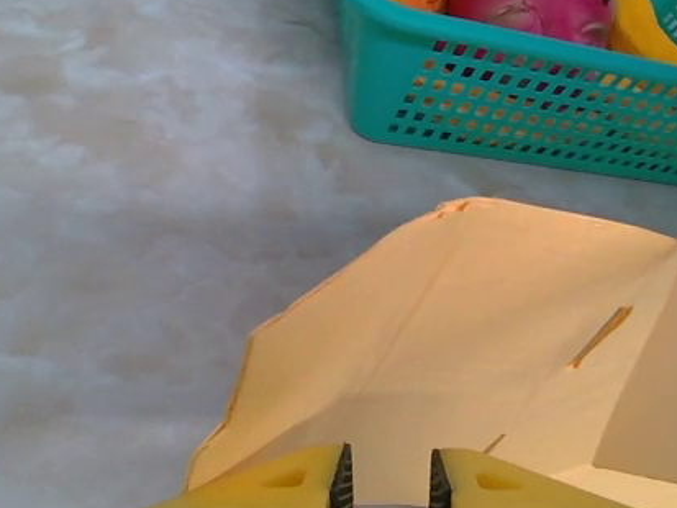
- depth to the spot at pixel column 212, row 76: 0.382 metres
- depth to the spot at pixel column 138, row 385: 0.259 metres
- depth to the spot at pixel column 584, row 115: 0.350 metres
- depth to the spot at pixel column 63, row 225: 0.296 metres
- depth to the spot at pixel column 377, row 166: 0.370 metres
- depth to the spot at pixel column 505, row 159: 0.394 metres
